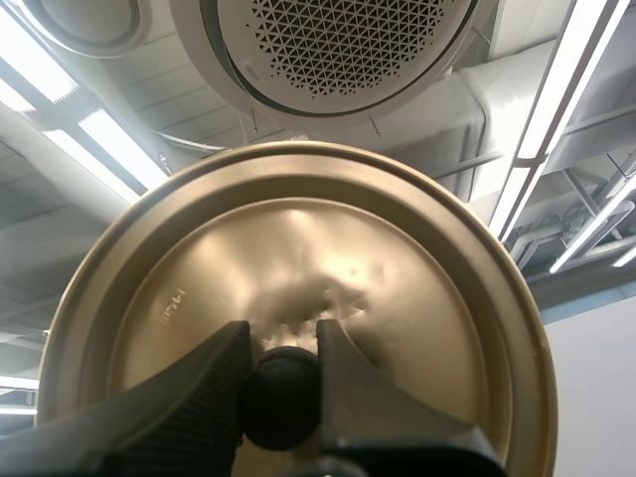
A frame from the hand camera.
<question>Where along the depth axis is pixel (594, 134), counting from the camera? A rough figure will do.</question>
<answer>2.0 meters</answer>
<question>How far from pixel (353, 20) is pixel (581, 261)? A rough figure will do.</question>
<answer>4.5 meters</answer>
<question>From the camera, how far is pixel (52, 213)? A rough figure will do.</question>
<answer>2.5 meters</answer>
